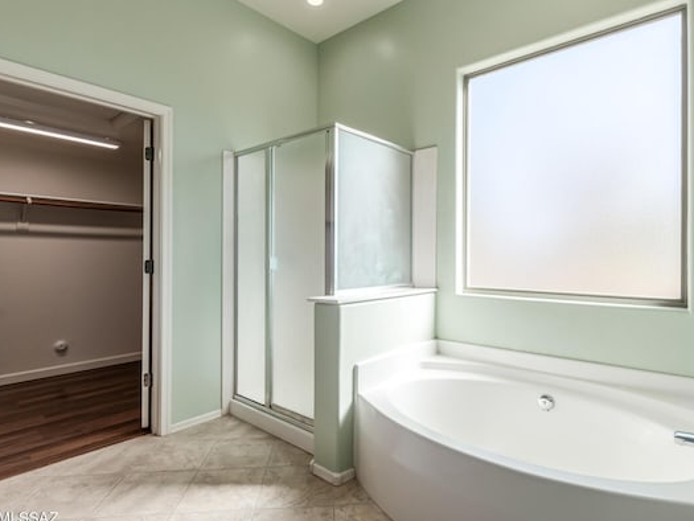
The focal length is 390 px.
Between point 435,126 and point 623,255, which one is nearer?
point 623,255

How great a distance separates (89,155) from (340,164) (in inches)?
135

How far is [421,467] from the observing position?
61.0 inches

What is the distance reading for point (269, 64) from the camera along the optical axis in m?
3.19

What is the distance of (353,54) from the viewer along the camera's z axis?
322cm

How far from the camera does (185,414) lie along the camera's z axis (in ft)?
8.93

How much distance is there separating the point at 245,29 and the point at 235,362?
8.29 ft

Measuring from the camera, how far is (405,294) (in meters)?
2.35

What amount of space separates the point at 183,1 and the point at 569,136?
263 centimetres

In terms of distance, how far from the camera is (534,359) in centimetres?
217

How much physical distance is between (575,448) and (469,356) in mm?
751

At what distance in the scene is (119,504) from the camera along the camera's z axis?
1.86 metres

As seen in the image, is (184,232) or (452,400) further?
(184,232)

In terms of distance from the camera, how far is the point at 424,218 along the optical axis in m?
2.67

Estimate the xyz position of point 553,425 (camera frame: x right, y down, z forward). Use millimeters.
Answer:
(1044, 831, 1924)

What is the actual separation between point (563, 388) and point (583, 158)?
1245 mm

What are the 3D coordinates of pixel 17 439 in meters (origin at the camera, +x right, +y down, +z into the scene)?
(-2.05, 1.12, 2.56)

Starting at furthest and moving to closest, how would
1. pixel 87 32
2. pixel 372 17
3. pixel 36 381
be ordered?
pixel 36 381 > pixel 372 17 > pixel 87 32

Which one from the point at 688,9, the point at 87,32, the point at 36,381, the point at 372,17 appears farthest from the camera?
the point at 36,381

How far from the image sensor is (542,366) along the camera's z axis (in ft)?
7.00

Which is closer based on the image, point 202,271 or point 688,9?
point 688,9

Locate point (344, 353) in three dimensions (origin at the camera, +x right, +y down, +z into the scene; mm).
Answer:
(-9, 477, 2007)

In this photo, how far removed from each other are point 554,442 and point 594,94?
1.84m
